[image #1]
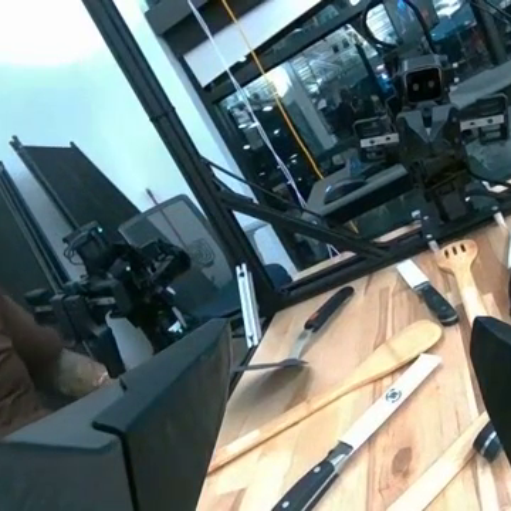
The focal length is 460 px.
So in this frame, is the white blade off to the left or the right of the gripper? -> Right
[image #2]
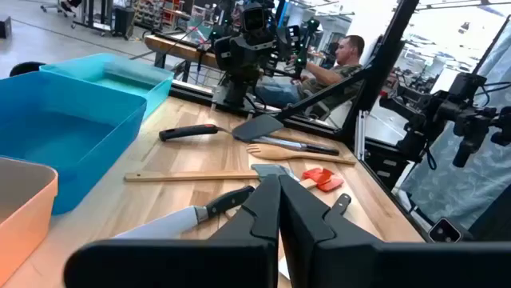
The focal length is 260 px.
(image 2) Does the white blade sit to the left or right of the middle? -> Left
